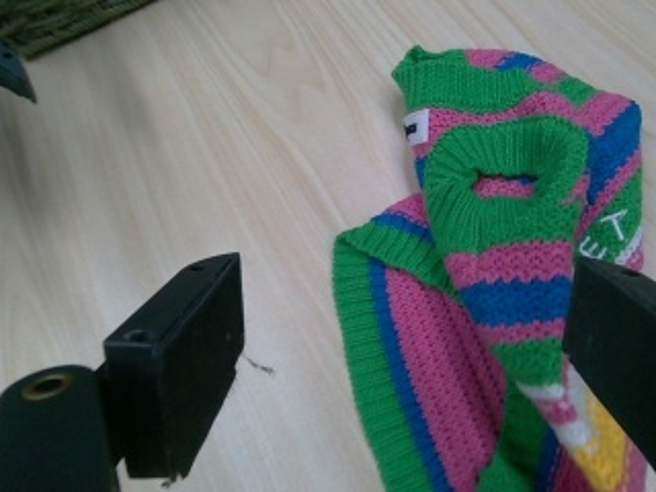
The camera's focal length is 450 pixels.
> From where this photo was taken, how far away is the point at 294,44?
0.269 m from the camera.
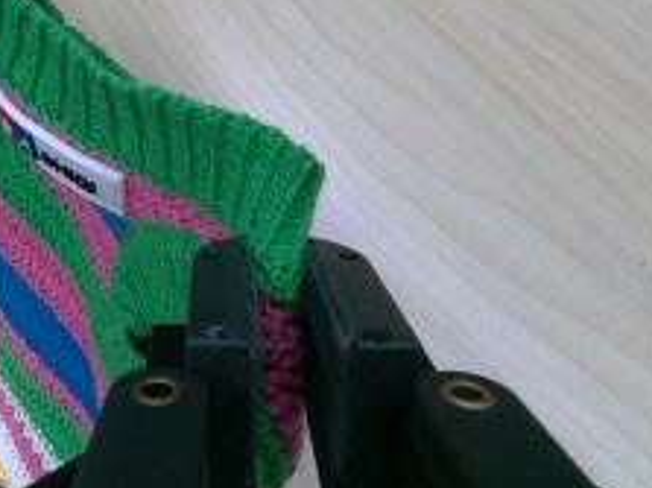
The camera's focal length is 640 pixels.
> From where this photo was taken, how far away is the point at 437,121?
0.251 m from the camera.
